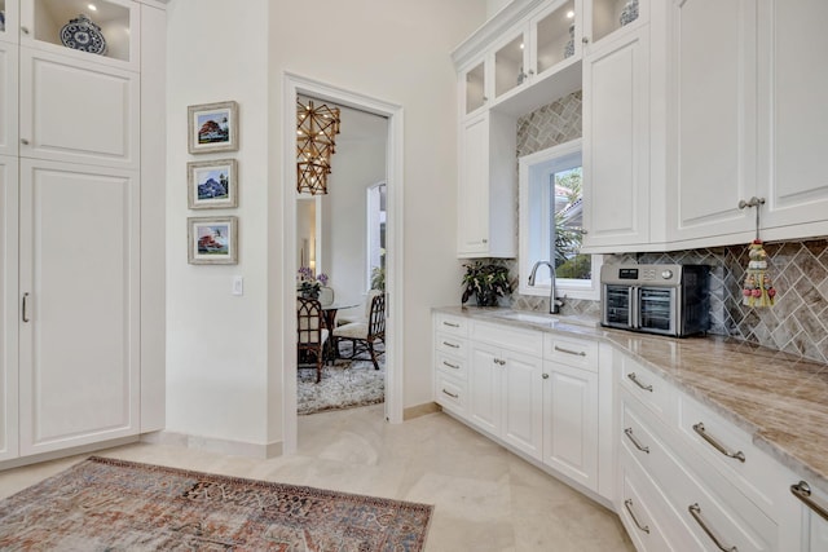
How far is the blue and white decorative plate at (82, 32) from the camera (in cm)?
246.6
